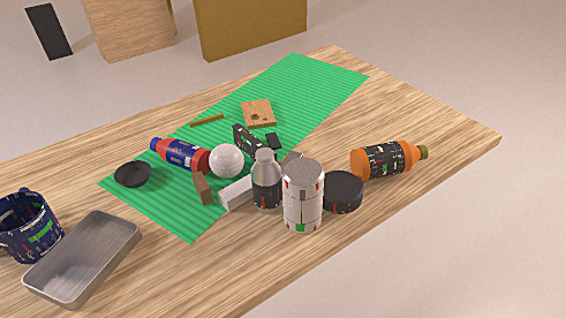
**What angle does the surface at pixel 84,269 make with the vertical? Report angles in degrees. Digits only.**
90

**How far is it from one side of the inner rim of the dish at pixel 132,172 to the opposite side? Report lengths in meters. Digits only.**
0.07

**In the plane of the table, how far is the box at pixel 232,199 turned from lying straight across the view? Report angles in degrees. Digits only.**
40

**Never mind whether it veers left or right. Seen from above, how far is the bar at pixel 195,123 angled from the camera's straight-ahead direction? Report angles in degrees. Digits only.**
65

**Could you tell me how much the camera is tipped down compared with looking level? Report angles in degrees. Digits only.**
41

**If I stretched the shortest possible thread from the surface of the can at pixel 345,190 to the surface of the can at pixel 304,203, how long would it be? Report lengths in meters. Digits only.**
0.01

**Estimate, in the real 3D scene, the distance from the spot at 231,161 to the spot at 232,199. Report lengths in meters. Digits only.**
0.08

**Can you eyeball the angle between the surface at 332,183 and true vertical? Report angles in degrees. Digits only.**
90

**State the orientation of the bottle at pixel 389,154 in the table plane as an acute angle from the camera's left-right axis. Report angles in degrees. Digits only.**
15

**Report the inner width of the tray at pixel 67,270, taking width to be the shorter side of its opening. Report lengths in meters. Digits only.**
0.10

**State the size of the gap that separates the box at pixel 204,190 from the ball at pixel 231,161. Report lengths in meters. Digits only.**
0.02

